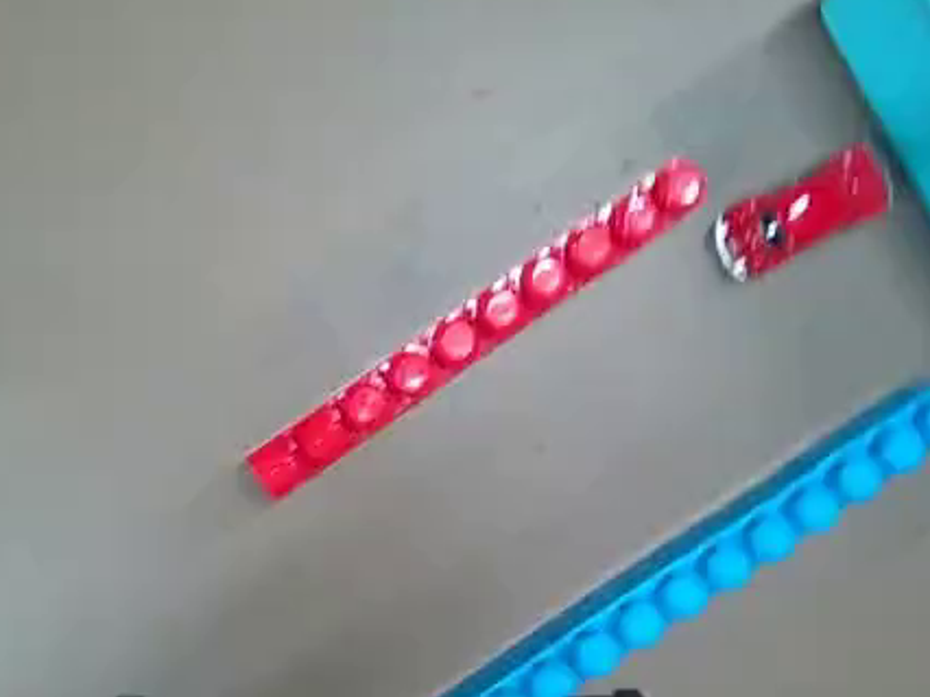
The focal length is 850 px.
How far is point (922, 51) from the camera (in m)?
0.438
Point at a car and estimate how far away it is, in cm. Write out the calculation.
Position in the image: (804, 210)
Edge pixels: (719, 254), (882, 171)
Apparent size = √((882 − 719)² + (254 − 171)²) = 183 px
Real size ≈ 10.2 cm
Depth = focal length × real size / apparent size = 850 × 10.2 / 183 = 47.4 cm
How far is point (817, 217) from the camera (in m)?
0.494
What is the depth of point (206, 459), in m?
0.517
